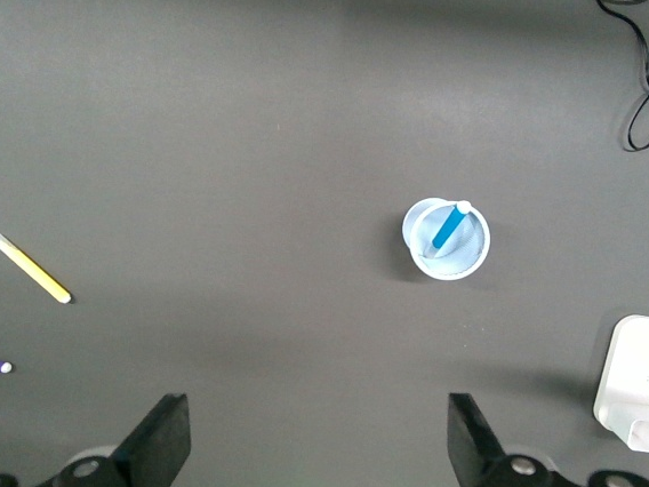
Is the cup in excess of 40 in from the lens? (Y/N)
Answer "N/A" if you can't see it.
N.
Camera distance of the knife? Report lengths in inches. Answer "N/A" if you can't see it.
N/A
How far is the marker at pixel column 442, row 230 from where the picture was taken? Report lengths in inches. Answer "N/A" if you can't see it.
20.1
